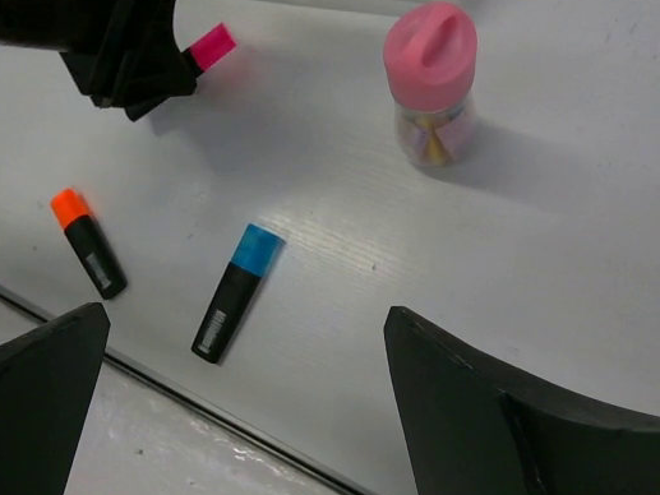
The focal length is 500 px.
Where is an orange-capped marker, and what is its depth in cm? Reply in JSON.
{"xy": [88, 241], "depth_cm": 41.6}
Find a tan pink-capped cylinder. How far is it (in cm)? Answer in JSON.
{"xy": [430, 78], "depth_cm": 22.3}
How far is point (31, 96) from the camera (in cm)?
48.7
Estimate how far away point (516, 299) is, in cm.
30.6
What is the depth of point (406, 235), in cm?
33.7
